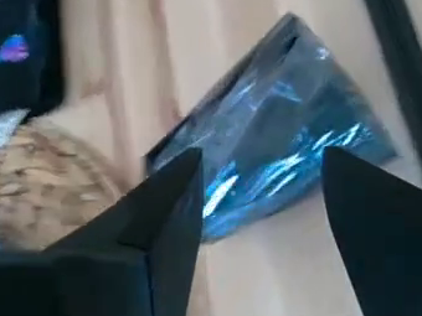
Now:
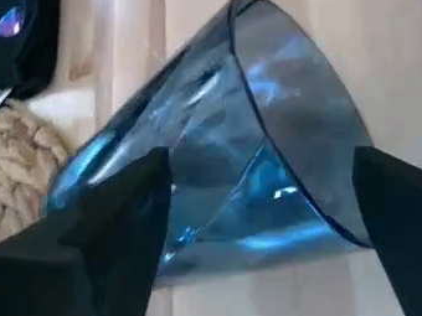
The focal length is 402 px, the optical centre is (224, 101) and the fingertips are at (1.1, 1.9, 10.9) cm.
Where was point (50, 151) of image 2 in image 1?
[77, 157]
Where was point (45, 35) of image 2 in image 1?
[54, 59]
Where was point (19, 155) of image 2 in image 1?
[47, 163]
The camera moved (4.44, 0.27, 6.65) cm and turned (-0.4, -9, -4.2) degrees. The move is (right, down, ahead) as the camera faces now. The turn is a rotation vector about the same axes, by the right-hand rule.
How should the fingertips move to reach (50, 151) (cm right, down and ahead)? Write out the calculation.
Match in image 1: (77, 157)
Lens distortion: small
Without the rotation = (77, 157) rotated by (0.4, 9, 4.2) degrees = (142, 144)
Parallax in x = 142 - 50 = 92 px
Pixels from centre = 142 - 224 = -82 px
Depth = (focal length × move right - pixels from centre × move ahead) / parallax = (402 × 4.44 - (-82) × 6.65) / 92 = (1784.88 - (-545.3)) / 92 = 2330.18 / 92 = 25.3 cm
Right of the camera = (x - centre x) × depth / focal length = (50 - 224) × 25.3 / 402 = -11.0 cm
Down from the camera = (y - centre y) × depth / focal length = (151 - 101) × 25.3 / 402 = 3.1 cm
Offset = (right, down, depth) - fingertips = (-11.0, 3.1, 25.3) - (1.1, 1.9, 10.9) = (-12.1, 1.2, 14.4) cm
If I closed now, would that point be between the fingertips? no
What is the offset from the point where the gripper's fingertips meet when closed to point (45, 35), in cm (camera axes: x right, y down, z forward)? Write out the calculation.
Match in image 1: (54, 59)
Lens distortion: small
Without the rotation = (54, 59) rotated by (0.4, 9, 4.2) degrees = (128, 49)
Parallax in x = 128 - 45 = 83 px
Pixels from centre = 128 - 224 = -96 px
Depth = (focal length × move right - pixels from centre × move ahead) / parallax = (402 × 4.44 - (-96) × 6.65) / 83 = (1784.88 - (-638.4)) / 83 = 2423.28 / 83 = 29.2 cm
Right of the camera = (x - centre x) × depth / focal length = (45 - 224) × 29.2 / 402 = -13.0 cm
Down from the camera = (y - centre y) × depth / focal length = (35 - 101) × 29.2 / 402 = -4.8 cm
Offset = (right, down, depth) - fingertips = (-13.0, -4.8, 29.2) - (1.1, 1.9, 10.9) = (-14.1, -6.7, 18.3) cm
If I closed now, would that point be between the fingertips? no
